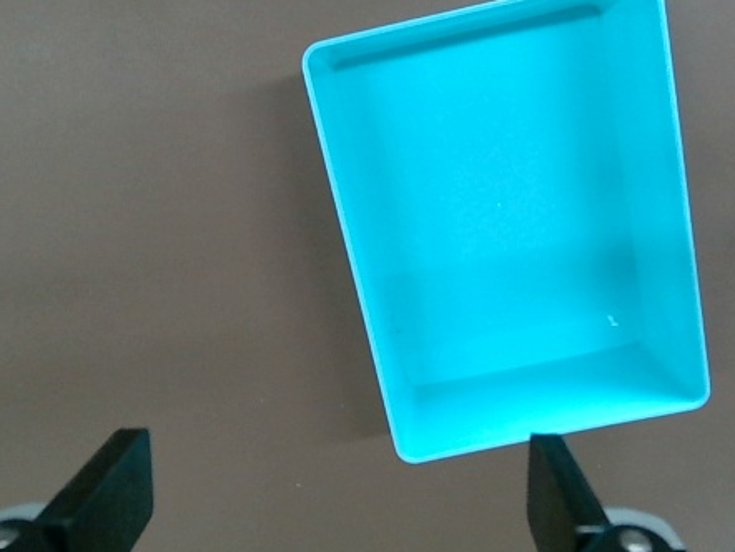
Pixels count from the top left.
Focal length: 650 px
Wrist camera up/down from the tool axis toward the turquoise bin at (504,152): up
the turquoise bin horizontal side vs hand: right
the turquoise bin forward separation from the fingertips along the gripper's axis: 38.4 cm
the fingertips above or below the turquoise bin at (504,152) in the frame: below
